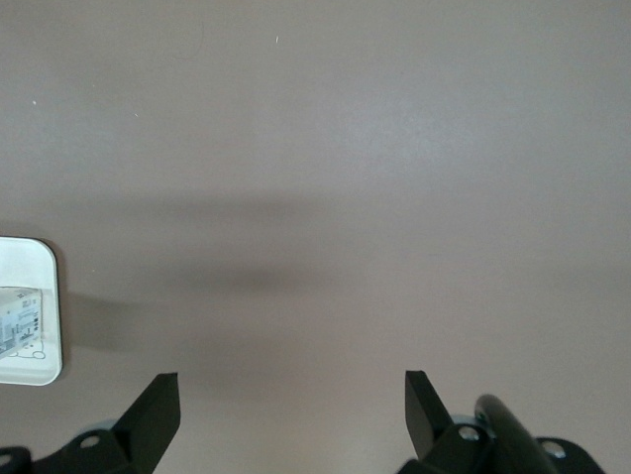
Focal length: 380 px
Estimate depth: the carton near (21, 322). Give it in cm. 51.1 cm
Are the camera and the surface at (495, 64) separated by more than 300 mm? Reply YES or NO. YES
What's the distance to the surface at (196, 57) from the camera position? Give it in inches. 18.9 in
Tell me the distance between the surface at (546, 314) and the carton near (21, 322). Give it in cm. 71.5 cm
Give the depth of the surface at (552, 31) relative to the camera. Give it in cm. 45.6 cm
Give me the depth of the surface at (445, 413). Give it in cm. 11.6 cm
